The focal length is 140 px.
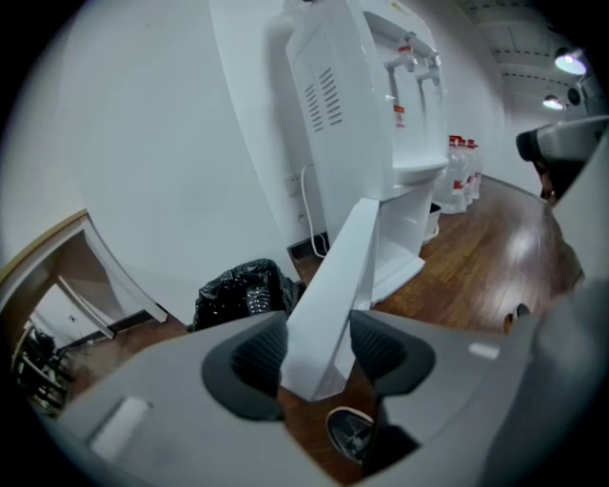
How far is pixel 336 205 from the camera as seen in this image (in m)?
0.395

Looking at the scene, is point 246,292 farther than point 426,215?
No

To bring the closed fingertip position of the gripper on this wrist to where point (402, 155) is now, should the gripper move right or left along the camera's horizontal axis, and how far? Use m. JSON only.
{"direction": "right", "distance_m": 0.185}

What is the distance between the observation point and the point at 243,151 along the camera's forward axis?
0.266 meters

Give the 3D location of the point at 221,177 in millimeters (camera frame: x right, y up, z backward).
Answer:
(-193, 142, -273)

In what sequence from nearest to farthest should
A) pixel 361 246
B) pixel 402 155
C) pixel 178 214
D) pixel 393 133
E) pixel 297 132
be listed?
pixel 361 246
pixel 393 133
pixel 402 155
pixel 178 214
pixel 297 132

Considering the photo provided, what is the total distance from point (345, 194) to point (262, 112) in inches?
17.78

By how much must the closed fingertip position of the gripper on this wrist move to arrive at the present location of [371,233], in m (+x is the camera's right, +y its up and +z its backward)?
(0.076, 0.064, -0.072)

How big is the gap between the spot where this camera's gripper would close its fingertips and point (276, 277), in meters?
0.229

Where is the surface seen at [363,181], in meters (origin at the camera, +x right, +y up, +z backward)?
(0.107, 0.116, -0.254)

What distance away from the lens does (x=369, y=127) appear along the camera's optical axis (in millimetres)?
182

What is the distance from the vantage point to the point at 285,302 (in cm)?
24.3

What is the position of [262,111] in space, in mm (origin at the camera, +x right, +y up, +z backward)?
(-170, 477, -405)

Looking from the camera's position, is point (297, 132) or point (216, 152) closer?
point (216, 152)

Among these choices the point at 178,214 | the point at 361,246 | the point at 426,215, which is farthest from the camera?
the point at 426,215

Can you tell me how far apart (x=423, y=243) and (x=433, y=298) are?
291mm

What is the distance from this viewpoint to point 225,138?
0.239 metres

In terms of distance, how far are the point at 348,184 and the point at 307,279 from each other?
44.8 centimetres

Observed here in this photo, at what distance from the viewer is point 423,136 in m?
0.232

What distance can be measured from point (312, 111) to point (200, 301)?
54.1cm

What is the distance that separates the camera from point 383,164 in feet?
0.654

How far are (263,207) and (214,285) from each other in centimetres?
23.1

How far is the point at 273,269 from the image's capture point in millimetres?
337

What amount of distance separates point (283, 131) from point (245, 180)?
33.6 cm

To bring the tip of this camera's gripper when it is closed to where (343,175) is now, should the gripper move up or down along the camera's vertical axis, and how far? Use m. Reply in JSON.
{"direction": "up", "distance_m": 0.206}

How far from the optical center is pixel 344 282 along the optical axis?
0.448 ft

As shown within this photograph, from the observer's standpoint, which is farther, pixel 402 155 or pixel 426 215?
pixel 426 215
